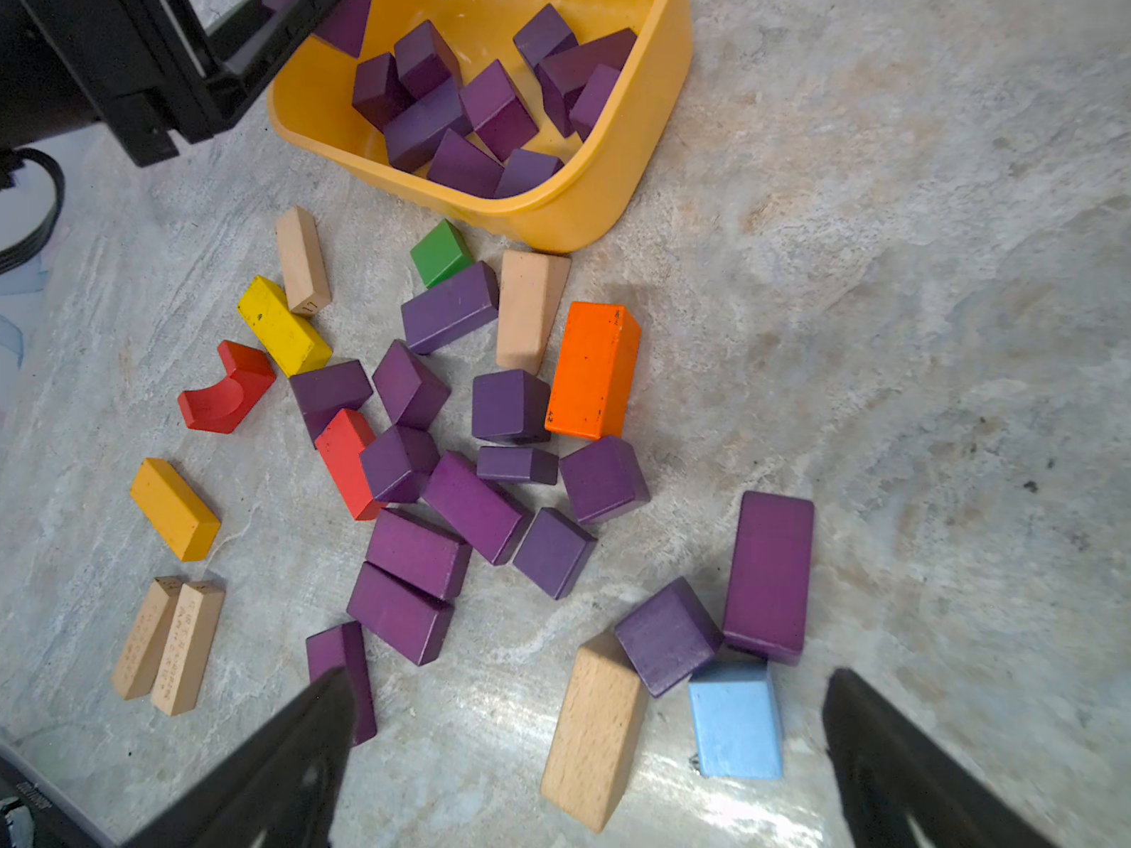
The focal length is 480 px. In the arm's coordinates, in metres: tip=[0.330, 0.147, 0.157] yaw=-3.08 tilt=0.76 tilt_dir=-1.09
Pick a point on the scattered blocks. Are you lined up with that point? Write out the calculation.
Scattered blocks: pixel (477, 505)
Going straight down, the gripper lands at: (708, 607)
Offset right in the image: about -0.123 m
Offset up in the image: about 0.044 m
Image right, in the arm's axes = (cos(yaw), sin(yaw)) = (cos(-3.08), sin(-3.08)) = (-0.998, -0.062)
Image up, in the arm's axes = (-sin(yaw), cos(yaw)) = (0.062, -0.998)
Move = offset right * image right + offset up * image up = -0.123 * (-0.998, -0.062) + 0.044 * (0.062, -0.998) = (0.125, -0.036) m
Target = tip + move = (0.330, 0.147) + (0.125, -0.036) = (0.455, 0.111) m
Length of the move = sqrt(0.125^2 + (-0.036)^2) = 0.130 m
Lined up (within 0.02 m)? 0.130 >= 0.02, so no
